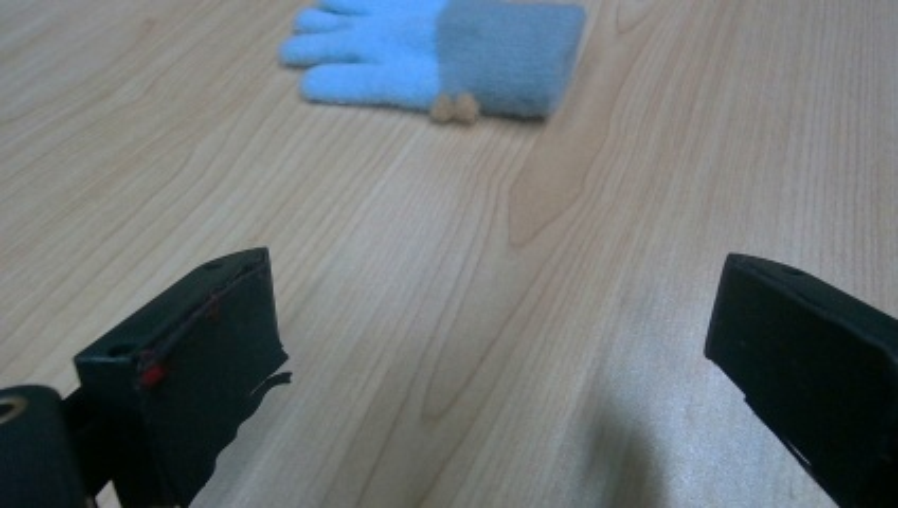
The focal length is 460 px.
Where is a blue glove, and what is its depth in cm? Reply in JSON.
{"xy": [437, 56], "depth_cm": 18.3}
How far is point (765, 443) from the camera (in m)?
0.110
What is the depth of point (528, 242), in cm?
14.6
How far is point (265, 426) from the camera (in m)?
0.118
